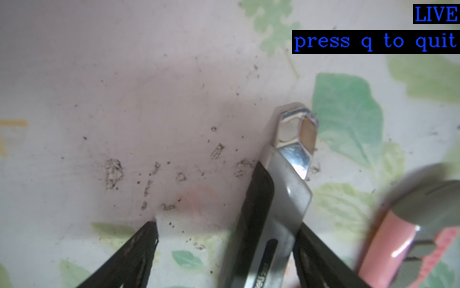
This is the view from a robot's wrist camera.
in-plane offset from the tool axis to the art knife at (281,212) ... 0.025 m to the right and 0.028 m up
